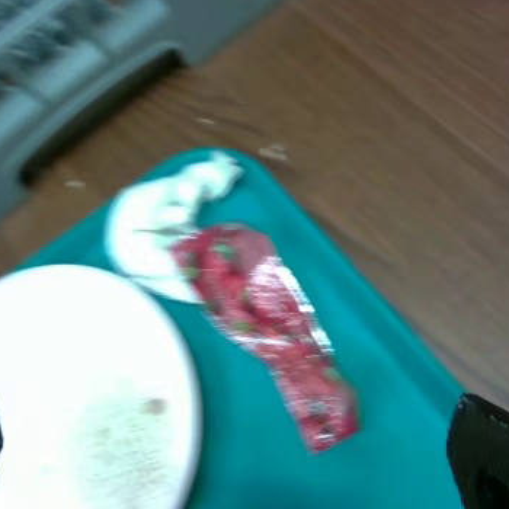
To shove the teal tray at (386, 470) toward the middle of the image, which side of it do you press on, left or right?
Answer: right
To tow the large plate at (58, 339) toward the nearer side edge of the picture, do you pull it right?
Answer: no
